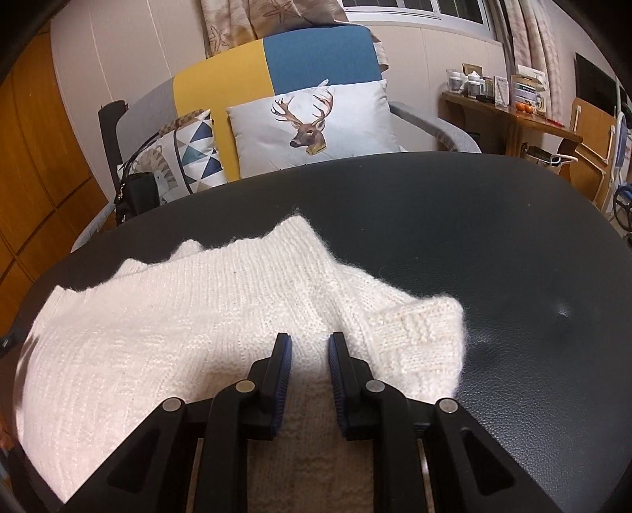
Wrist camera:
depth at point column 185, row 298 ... 16.4 cm
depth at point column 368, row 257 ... 18.4 cm
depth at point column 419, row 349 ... 11.2 cm
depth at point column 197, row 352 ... 12.7 cm
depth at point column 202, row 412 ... 6.5 cm
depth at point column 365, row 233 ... 20.4 cm
